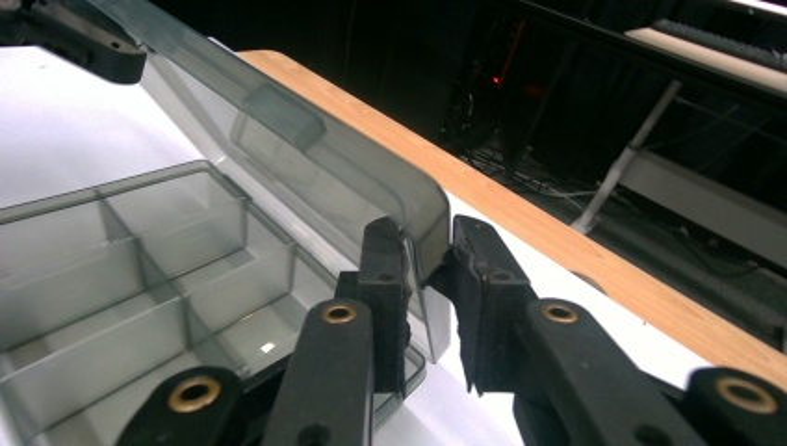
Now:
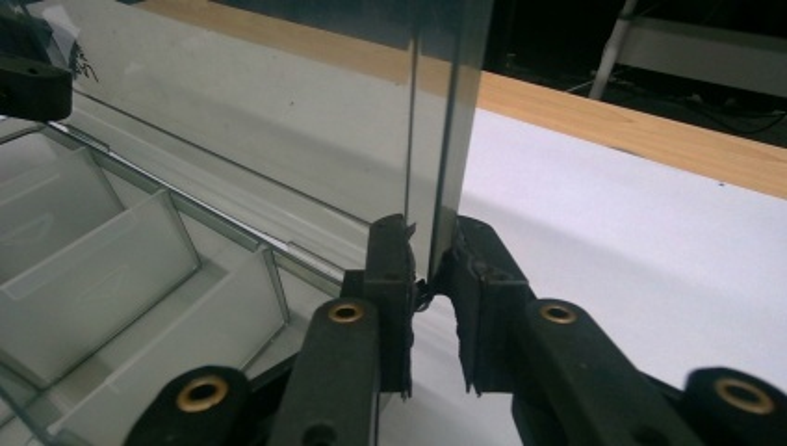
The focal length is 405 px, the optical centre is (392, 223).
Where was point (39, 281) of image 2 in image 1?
[225, 281]
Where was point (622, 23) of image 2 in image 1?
[629, 152]
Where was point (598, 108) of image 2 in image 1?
[580, 241]
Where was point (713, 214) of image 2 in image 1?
[632, 343]
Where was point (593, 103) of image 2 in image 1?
[578, 235]
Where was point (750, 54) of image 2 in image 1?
[733, 209]
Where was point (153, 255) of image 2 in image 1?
[274, 278]
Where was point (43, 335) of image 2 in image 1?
[211, 312]
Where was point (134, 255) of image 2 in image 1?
[266, 276]
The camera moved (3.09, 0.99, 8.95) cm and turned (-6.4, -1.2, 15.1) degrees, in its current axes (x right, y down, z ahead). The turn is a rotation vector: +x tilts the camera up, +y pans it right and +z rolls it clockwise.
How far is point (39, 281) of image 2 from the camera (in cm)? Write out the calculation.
In image 1: (225, 281)
Lens distortion: small
Corrected for the turn = (225, 281) rotated by (6.4, 1.2, -15.1) degrees = (252, 275)
Shift in x = 252 - 39 = 213 px
Pixels from centre = 252 - 392 = -140 px
Depth = (focal length * move right - pixels from centre * move ahead) / shift = (405 * 3.09 - (-140) * 8.95) / 213 = (1251.45 - (-1253)) / 213 = 2504.45 / 213 = 11.8 cm
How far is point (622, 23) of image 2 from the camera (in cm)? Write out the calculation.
In image 1: (629, 152)
Lens distortion: small
Corrected for the turn = (629, 152) rotated by (6.4, 1.2, -15.1) degrees = (615, 39)
Shift in y = 39 - 23 = 16 px
Pixels from centre = 39 - 223 = -184 px
Depth = (focal length * move down - pixels from centre * move ahead) / shift = (405 * 0.99 - (-184) * 8.95) / 16 = (400.95 - (-1646.8)) / 16 = 2047.75 / 16 = 128.0 cm
